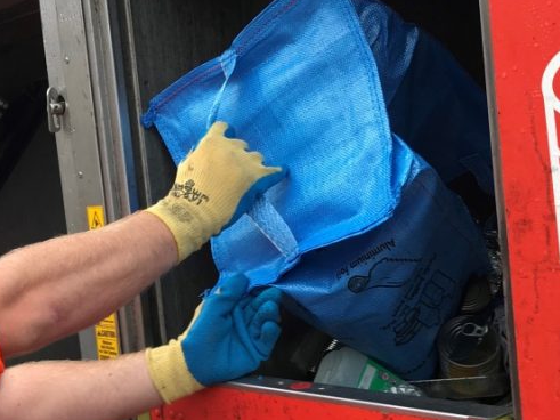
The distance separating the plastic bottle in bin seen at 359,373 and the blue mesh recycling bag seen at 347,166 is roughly 0.26 m.
